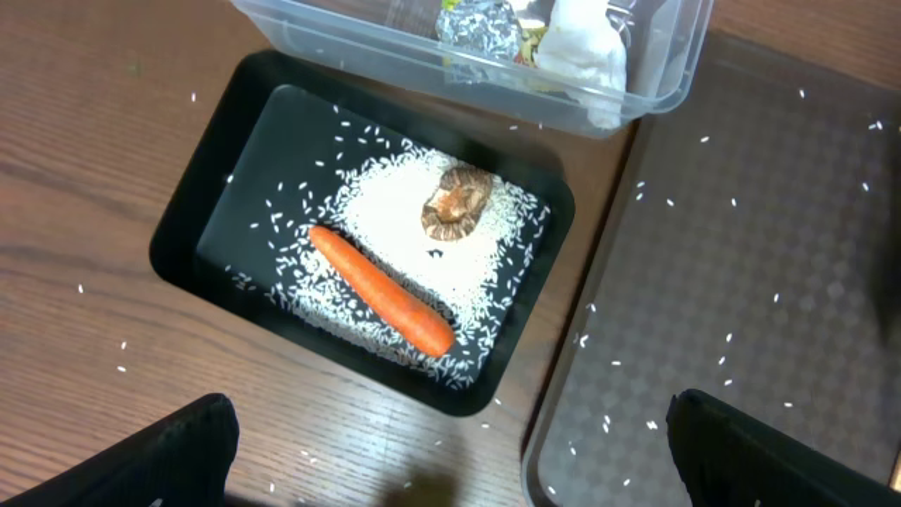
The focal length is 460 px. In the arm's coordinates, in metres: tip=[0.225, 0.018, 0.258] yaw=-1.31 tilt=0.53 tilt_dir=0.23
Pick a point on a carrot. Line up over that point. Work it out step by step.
Carrot: at (401, 310)
Where the gripper would land: (446, 324)
Gap right in the picture: about -0.033 m
Gap up in the picture: about 0.011 m
Picture right, in the arm's axes = (cos(yaw), sin(yaw)) = (cos(-1.31), sin(-1.31)) = (0.258, -0.966)
Picture up, in the arm's axes = (-sin(yaw), cos(yaw)) = (0.966, 0.258)
Move = gap right * picture right + gap up * picture up = -0.033 * (0.258, -0.966) + 0.011 * (0.966, 0.258) = (0.002, 0.035) m
Goal = tip + move = (0.225, 0.018) + (0.002, 0.035) = (0.227, 0.053) m
Length of the move = sqrt(0.002^2 + 0.035^2) = 0.035 m
Lined up before moving (within 0.02 m)? 0.035 >= 0.02, so no
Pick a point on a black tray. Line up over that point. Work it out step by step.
Black tray: at (271, 71)
Where the gripper would land: (446, 324)
Gap right in the picture: about -0.143 m
Gap up in the picture: about 0.198 m
Picture right, in the arm's axes = (cos(yaw), sin(yaw)) = (cos(-1.31), sin(-1.31)) = (0.258, -0.966)
Picture up, in the arm's axes = (-sin(yaw), cos(yaw)) = (0.966, 0.258)
Move = gap right * picture right + gap up * picture up = -0.143 * (0.258, -0.966) + 0.198 * (0.966, 0.258) = (0.154, 0.189) m
Goal = tip + move = (0.225, 0.018) + (0.154, 0.189) = (0.379, 0.207) m
Length of the move = sqrt(0.154^2 + 0.189^2) = 0.244 m
Lined up before moving (within 0.02 m)? 0.244 >= 0.02, so no
